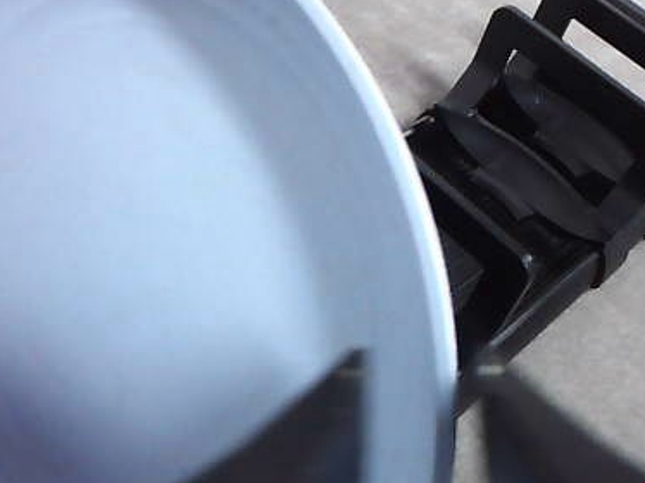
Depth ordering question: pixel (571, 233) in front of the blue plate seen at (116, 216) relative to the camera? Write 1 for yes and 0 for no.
0

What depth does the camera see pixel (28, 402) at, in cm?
About 22.2 cm.

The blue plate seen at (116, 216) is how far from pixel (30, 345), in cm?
Just about 4.9 cm.

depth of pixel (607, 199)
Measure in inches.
It's about 13.6 in away.

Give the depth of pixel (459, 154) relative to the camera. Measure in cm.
Roughly 37.0 cm from the viewpoint.

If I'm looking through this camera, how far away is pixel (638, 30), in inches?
Estimated at 13.9 in.

